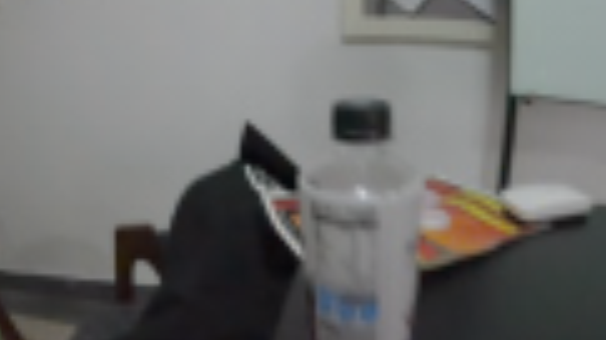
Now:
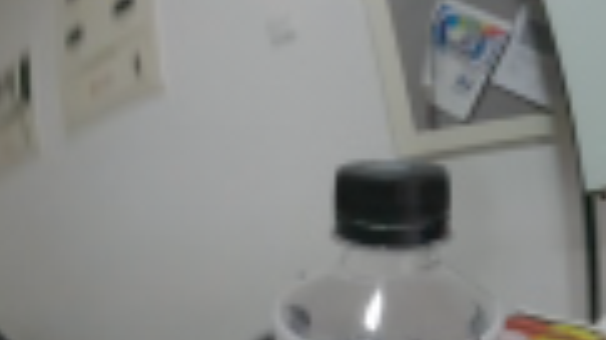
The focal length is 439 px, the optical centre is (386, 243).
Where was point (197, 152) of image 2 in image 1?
[151, 10]
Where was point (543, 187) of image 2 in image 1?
[472, 87]
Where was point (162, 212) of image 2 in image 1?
[107, 66]
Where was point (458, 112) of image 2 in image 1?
[407, 5]
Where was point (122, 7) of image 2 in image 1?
out of view
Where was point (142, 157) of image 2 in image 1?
[97, 13]
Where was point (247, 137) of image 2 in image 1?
[203, 0]
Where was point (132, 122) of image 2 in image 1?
out of view
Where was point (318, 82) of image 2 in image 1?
out of view
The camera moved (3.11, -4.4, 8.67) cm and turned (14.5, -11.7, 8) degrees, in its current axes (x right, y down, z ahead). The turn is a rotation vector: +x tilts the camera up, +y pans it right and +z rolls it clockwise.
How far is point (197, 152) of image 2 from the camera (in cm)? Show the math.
In image 1: (151, 10)
Lens distortion: too large to triangulate
Depth ≈ 127.9 cm
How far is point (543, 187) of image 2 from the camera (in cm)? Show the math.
In image 1: (472, 87)
Lens distortion: too large to triangulate
Depth ≈ 114.0 cm
